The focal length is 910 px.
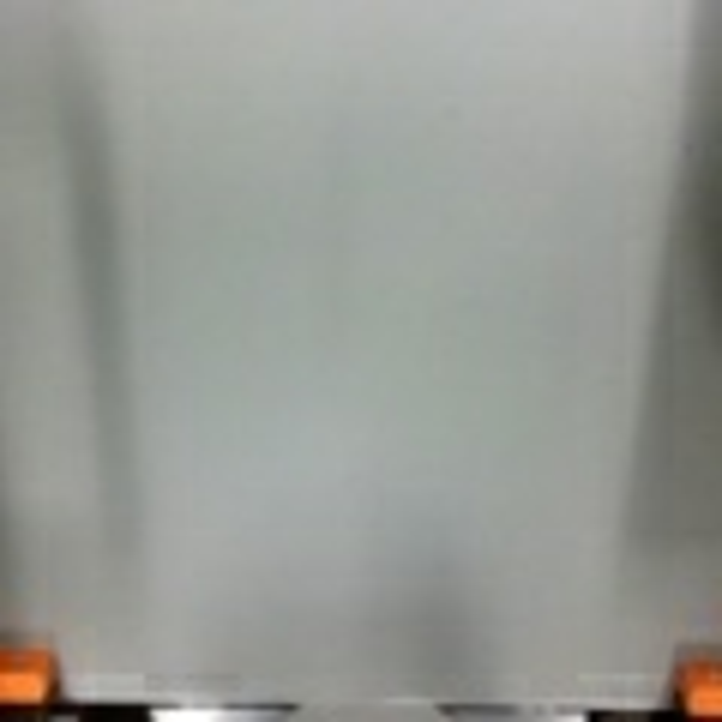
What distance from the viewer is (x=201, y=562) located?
361mm

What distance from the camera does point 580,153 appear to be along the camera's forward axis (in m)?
0.304

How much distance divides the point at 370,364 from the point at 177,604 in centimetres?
12.9

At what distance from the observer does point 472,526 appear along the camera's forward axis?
354mm

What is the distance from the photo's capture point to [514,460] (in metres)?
0.344

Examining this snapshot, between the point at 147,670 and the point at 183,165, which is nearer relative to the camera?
the point at 183,165

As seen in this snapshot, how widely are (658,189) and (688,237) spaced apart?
0.020 m

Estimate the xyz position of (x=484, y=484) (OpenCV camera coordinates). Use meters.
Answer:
(0.036, 0.036, 0.348)

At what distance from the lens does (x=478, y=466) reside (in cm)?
34.5

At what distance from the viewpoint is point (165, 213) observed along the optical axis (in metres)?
0.313

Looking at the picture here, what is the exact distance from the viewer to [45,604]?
0.369 meters

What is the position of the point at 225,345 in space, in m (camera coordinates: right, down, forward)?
(-0.060, -0.016, 0.329)

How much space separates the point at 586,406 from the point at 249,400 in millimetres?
124

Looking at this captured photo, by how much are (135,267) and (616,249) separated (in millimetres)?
167

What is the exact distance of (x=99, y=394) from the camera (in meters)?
0.336

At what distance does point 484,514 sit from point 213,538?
0.106 metres

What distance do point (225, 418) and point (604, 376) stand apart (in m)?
0.140

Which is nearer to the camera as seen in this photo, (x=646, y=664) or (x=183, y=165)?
(x=183, y=165)

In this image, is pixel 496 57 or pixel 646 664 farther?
pixel 646 664

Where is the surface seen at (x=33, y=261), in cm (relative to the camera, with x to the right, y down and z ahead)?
(-12.4, -4.4, 31.9)

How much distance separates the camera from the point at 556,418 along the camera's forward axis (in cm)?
33.8
